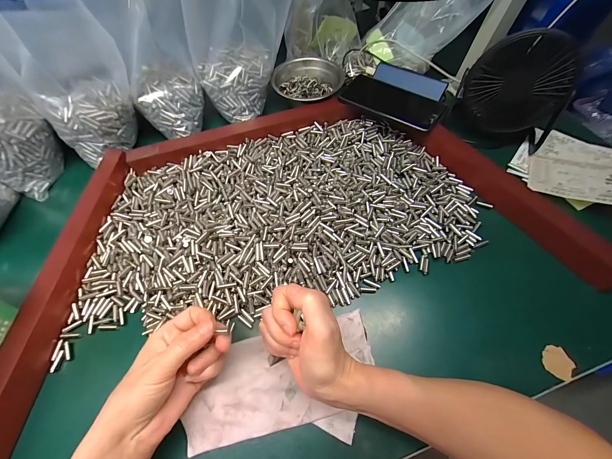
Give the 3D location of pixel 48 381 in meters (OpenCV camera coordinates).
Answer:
(-0.278, 0.164, 0.278)

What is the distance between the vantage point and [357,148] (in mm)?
415

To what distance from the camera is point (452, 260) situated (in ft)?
1.055

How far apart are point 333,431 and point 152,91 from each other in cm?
50.5

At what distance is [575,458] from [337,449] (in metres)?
0.176

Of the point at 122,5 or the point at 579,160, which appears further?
the point at 579,160

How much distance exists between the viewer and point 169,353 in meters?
0.207

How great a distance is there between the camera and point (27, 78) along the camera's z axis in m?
0.335

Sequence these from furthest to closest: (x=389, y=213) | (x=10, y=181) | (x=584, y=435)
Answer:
(x=10, y=181) > (x=389, y=213) > (x=584, y=435)

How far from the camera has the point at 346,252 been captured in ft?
1.070

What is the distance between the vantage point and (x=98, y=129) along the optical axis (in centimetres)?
38.7

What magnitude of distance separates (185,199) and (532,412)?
437 millimetres

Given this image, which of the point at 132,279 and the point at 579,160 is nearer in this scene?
the point at 132,279

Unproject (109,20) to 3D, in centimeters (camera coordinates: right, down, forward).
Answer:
(-26.1, -27.8, 34.2)

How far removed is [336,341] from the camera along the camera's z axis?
19.8 centimetres

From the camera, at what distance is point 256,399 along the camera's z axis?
0.257 m

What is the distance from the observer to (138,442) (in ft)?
0.649

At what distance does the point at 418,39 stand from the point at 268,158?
35.6 cm

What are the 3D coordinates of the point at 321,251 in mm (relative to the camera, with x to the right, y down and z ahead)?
(20, 28, 325)

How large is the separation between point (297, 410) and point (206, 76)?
1.560 feet

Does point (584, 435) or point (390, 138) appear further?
point (390, 138)

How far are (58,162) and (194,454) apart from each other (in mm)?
474

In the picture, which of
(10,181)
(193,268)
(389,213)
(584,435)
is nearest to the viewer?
(584,435)
